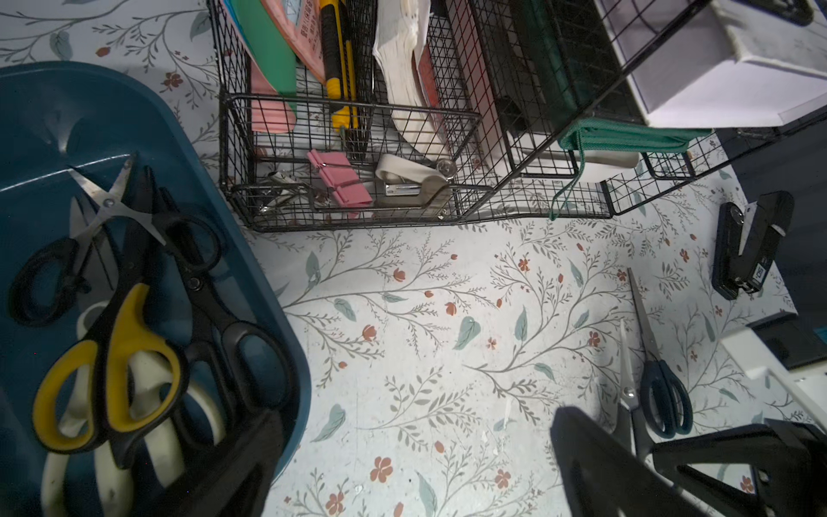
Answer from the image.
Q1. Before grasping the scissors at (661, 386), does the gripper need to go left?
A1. No.

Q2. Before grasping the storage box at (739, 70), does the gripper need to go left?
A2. No.

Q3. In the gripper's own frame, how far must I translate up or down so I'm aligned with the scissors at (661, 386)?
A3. 0.160m down.

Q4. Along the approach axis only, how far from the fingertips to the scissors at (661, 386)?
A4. 0.149m.

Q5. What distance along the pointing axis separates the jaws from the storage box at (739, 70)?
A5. 0.106m.

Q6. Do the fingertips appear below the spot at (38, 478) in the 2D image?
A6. No.

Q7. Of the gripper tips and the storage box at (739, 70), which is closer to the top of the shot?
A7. The storage box at (739, 70).

